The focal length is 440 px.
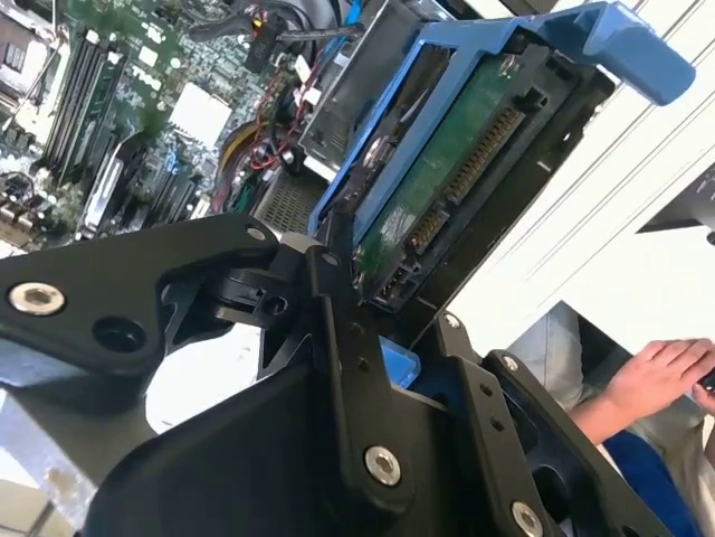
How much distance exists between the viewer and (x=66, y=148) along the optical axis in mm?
436

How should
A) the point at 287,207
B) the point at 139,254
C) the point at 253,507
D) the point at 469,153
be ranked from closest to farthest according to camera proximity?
1. the point at 253,507
2. the point at 139,254
3. the point at 469,153
4. the point at 287,207

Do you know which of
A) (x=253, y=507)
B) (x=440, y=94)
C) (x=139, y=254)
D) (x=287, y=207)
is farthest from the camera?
(x=287, y=207)

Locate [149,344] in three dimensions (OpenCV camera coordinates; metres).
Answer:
(-0.032, 0.012, 0.068)

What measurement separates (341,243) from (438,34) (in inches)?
3.53

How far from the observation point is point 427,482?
0.076m

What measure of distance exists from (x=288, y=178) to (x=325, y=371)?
34.1 centimetres

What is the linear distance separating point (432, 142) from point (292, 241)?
5.0 cm

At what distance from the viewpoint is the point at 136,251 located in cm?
8.3

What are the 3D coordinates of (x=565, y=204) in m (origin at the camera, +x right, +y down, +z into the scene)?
(0.238, -0.070, 0.498)

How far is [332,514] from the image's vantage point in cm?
6.3

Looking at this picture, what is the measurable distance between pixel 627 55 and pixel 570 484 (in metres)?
0.088

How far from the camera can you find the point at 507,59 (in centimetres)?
11.0

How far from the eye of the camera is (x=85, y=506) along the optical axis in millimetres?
59

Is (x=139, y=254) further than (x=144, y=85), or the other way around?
(x=144, y=85)

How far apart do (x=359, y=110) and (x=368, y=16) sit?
0.212 ft

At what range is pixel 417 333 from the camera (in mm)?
124

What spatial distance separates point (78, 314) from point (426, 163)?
9.6cm

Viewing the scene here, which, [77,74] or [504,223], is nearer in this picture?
[504,223]

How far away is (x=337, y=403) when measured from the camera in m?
0.073

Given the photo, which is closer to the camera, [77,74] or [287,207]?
[287,207]

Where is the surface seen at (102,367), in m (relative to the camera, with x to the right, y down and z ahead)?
(-0.035, 0.014, 0.061)

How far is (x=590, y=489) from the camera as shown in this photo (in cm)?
8.8
